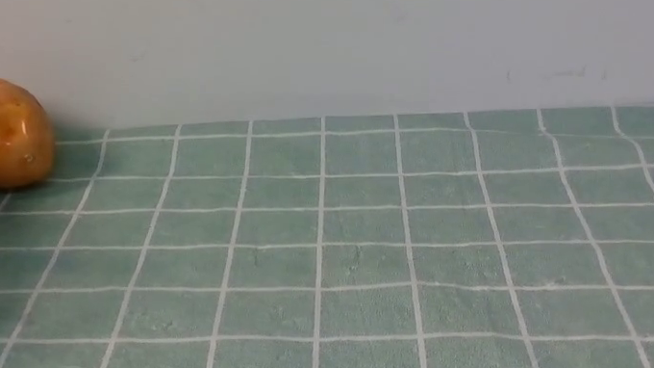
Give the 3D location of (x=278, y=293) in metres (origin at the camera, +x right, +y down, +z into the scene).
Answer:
(-0.024, 0.053, 0.422)

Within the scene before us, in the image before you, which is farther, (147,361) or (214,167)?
(214,167)

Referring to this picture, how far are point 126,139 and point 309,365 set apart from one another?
268mm

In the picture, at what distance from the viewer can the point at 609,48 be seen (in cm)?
56.3

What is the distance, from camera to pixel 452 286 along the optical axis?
1.371ft

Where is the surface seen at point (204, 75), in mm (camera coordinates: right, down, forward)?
(-80, -71, 574)

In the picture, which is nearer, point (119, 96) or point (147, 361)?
point (147, 361)

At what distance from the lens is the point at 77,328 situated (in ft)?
1.324

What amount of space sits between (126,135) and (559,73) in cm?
28.7

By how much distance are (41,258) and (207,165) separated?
0.126m

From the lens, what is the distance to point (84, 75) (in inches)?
22.58

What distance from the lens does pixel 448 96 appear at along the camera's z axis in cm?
58.1

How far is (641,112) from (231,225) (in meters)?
0.279

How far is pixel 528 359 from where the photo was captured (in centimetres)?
36.8

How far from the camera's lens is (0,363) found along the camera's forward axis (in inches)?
15.10

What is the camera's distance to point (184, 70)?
0.571 meters

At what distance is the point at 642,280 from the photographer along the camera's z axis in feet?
1.360

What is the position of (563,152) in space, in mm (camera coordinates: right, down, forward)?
(141, -18, 531)

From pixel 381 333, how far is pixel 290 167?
6.74 inches

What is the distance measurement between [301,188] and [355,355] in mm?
157
